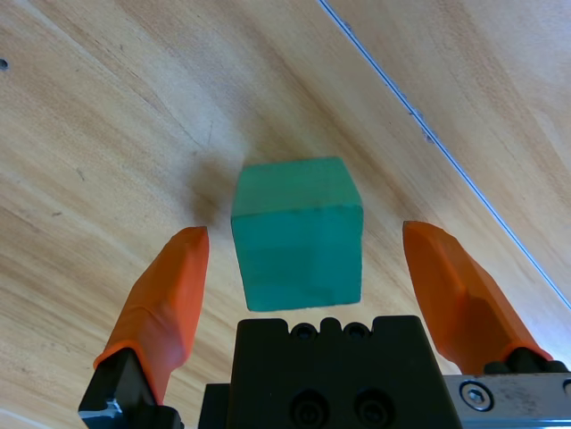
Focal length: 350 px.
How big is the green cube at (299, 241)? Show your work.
Actual span ≈ 5.3 cm
Endpoints: (291, 163), (307, 307)
Apparent span = √((307 − 291)² + (307 − 163)²) = 145 px
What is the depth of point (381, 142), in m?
0.136
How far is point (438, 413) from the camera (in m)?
0.061
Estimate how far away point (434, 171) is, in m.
0.143
